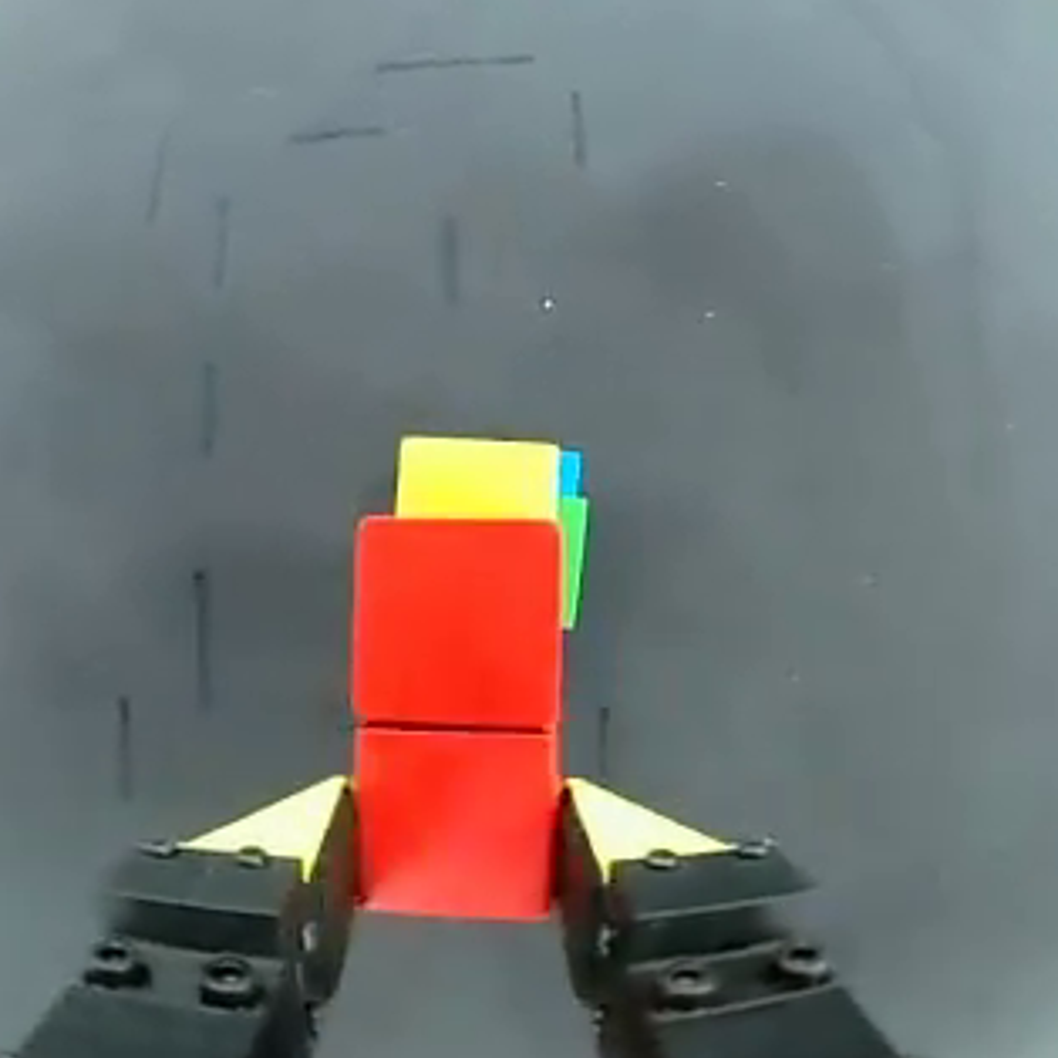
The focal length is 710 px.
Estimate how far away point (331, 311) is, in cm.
23.0
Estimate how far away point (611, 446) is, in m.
0.219
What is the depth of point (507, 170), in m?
0.230
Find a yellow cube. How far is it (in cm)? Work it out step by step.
Position in the image: (470, 480)
Edges: (399, 476), (557, 476)
Apparent size = 557 − 399 = 158 px
Real size ≈ 3.0 cm
Depth = focal length × real size ÷ apparent size = 710 × 3.0 ÷ 158 = 13.5 cm
